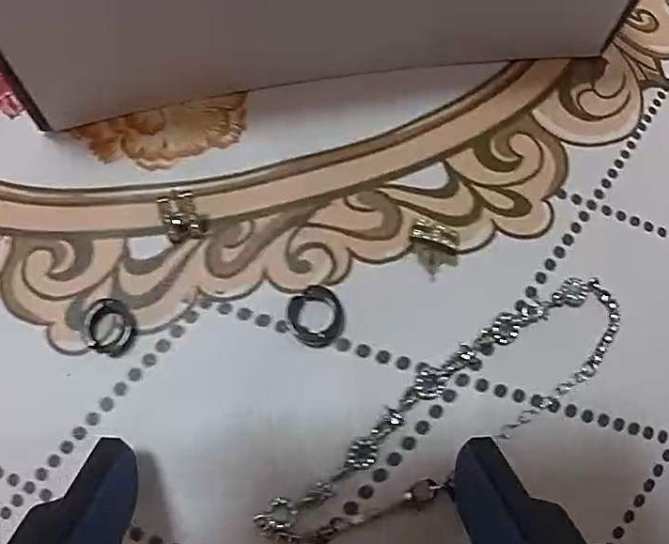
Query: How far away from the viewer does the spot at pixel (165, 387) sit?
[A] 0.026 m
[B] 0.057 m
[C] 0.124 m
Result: [C] 0.124 m
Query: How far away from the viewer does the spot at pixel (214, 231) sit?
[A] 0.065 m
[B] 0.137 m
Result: [B] 0.137 m
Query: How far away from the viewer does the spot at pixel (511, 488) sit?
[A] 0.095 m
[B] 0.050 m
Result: [A] 0.095 m
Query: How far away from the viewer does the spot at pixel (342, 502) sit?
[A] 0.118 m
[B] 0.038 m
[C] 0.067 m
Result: [A] 0.118 m
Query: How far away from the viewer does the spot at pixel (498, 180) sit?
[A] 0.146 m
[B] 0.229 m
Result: [A] 0.146 m
